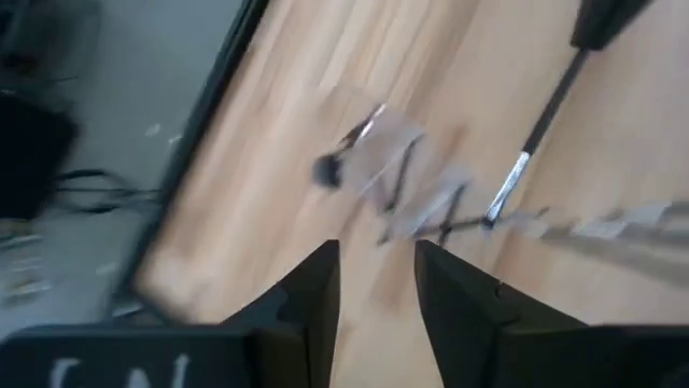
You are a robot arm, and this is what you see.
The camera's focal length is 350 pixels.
i need the depth for point <83, 245>
[mm]
Answer:
1785 mm.
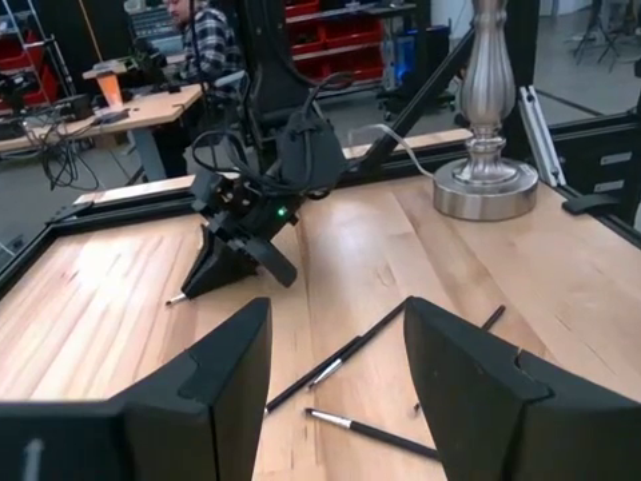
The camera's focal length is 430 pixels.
i need the depth for point <448, 346>
[mm]
Answer:
83 mm.
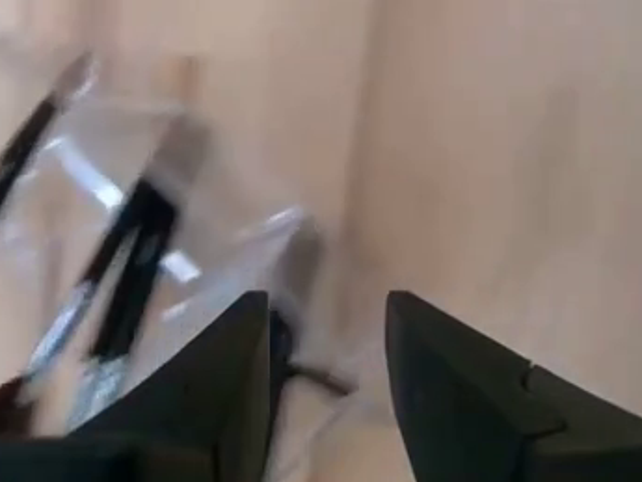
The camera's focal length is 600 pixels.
i need the depth for point <430, 164>
[mm]
Answer:
234 mm.
